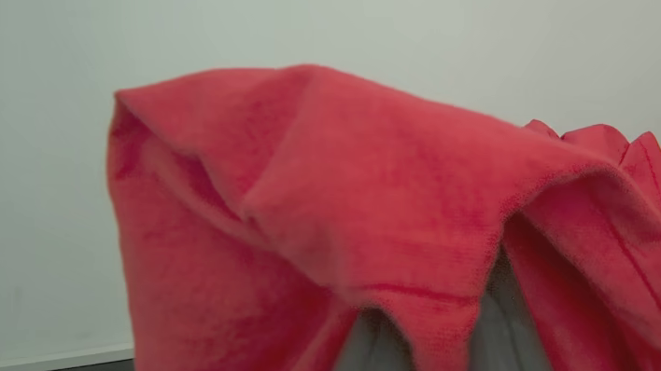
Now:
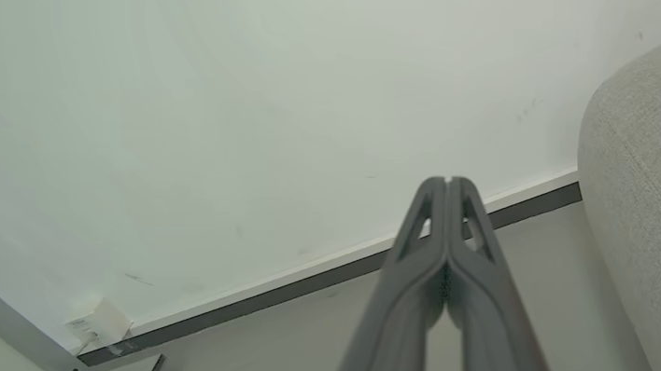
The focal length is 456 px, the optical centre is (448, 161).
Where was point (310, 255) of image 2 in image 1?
[95, 341]
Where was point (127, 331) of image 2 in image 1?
out of view
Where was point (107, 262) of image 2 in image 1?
out of view
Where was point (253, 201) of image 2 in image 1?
[46, 269]
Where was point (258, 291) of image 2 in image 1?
out of view
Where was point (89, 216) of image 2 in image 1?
out of view
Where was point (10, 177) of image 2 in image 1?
out of view
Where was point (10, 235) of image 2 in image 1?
out of view
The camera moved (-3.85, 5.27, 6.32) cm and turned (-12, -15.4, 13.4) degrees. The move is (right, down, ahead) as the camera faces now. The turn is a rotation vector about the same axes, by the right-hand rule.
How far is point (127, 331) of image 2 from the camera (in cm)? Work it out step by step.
Match in image 1: out of view, so can't triangulate
Depth ≈ 97.8 cm
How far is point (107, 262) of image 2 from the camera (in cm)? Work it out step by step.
Match in image 1: out of view, so can't triangulate
Depth ≈ 90.5 cm
